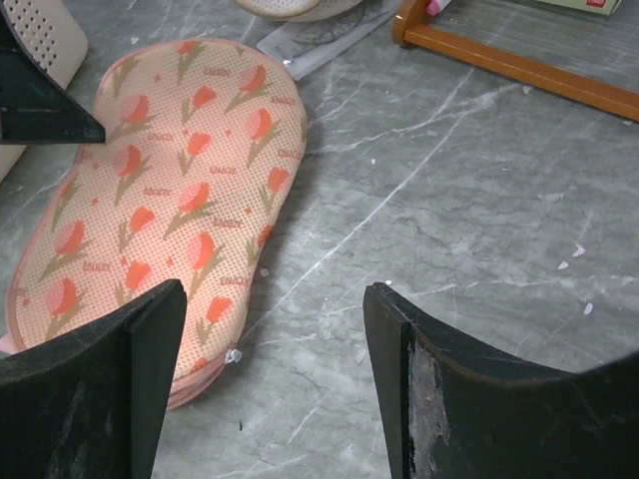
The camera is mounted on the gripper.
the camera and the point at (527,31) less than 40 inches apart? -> yes
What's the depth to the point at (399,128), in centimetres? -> Close to 38.0 centimetres.
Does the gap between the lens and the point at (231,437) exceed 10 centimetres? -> yes
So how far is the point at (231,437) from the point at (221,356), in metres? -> It comes to 0.062 metres.
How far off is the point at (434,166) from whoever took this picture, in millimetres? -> It's roughly 358 millimetres from the lens.
